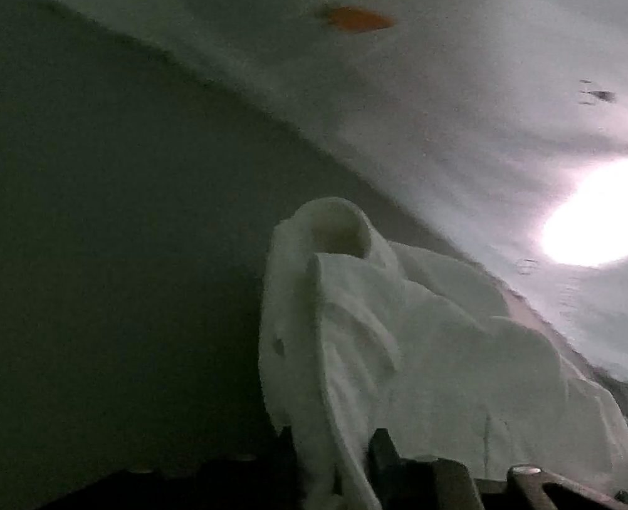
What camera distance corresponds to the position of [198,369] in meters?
0.24

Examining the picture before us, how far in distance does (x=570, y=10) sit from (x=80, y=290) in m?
0.49

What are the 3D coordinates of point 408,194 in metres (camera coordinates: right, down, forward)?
(0.110, -0.072, 0.531)

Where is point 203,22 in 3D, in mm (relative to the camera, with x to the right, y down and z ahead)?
(-108, -230, 402)

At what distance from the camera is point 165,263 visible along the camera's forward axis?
27.2 cm

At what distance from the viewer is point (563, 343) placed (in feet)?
2.18

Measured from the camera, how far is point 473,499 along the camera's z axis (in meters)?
0.07

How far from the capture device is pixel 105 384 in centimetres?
20.1

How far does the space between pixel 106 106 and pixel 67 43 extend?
0.10 meters

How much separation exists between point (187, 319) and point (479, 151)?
380 millimetres

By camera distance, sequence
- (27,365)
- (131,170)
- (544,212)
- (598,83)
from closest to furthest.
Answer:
(27,365) → (131,170) → (598,83) → (544,212)

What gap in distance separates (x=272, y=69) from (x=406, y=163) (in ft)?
0.59

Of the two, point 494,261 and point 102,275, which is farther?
point 494,261

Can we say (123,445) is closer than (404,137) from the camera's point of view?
Yes

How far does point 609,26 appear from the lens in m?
0.37

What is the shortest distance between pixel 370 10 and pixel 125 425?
397 millimetres

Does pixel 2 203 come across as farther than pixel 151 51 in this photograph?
No

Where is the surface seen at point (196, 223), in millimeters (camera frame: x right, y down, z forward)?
(-81, -22, 311)

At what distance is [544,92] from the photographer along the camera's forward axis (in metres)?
0.43

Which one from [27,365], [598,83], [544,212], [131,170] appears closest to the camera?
[27,365]

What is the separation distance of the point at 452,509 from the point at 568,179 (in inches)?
21.08

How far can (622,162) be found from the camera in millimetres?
477

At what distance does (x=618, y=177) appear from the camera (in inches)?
19.37
